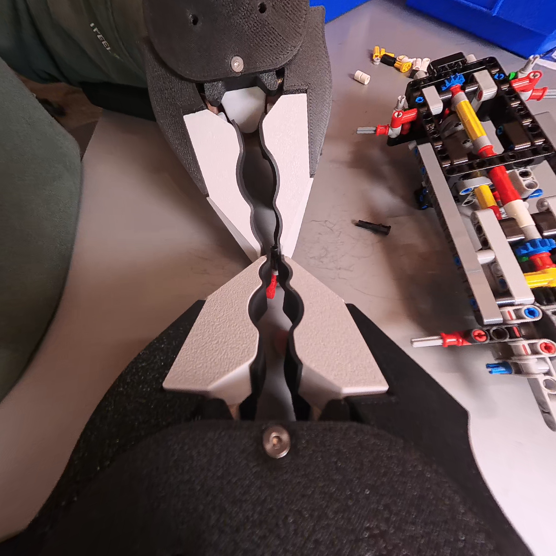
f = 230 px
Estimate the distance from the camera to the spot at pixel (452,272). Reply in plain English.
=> The image puts the spot at pixel (452,272) at a depth of 16.5cm.
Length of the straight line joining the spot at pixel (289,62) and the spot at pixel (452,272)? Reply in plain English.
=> The 3D distance between the spot at pixel (289,62) and the spot at pixel (452,272) comes to 16.3cm.
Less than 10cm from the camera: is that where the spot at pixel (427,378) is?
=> Yes
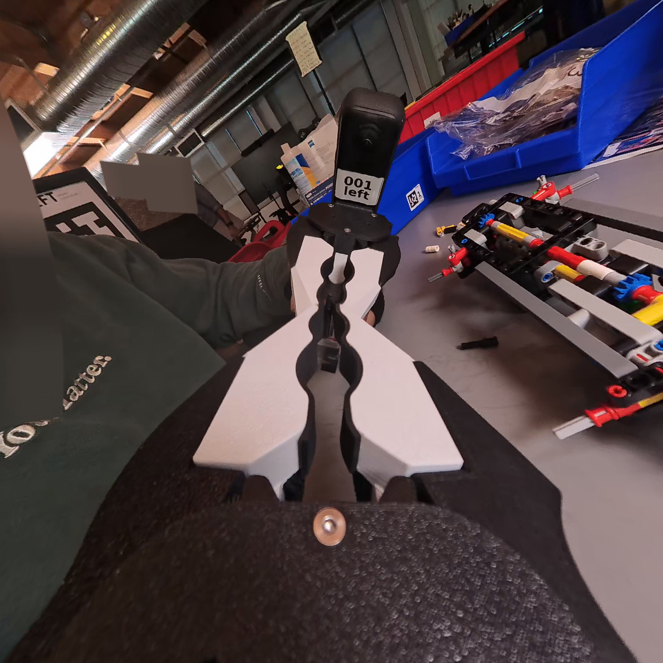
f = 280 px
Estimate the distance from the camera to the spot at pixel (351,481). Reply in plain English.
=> The image puts the spot at pixel (351,481) at a depth of 18.2cm.
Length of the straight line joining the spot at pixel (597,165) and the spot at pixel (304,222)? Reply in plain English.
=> The 3D distance between the spot at pixel (597,165) and the spot at pixel (304,222) comes to 34.6cm.
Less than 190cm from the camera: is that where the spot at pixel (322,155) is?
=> Yes
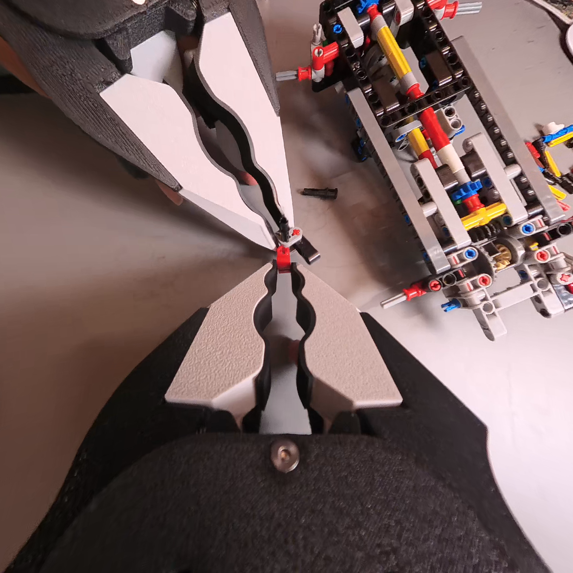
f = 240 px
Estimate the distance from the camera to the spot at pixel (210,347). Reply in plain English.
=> The image puts the spot at pixel (210,347) at a depth of 7.9cm.
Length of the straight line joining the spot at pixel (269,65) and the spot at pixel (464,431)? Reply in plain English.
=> The 3D distance between the spot at pixel (269,65) and the spot at pixel (464,431) comes to 15.7cm.
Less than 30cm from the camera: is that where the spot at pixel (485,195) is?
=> Yes
